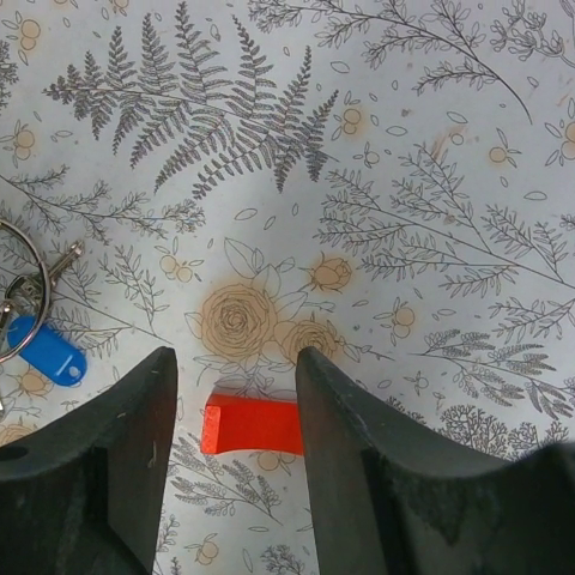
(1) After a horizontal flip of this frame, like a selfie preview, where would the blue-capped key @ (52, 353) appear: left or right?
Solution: Right
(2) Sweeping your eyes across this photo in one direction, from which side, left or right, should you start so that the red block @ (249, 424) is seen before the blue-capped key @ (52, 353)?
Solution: Right
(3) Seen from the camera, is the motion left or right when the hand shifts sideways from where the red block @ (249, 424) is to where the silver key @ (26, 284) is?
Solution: Left
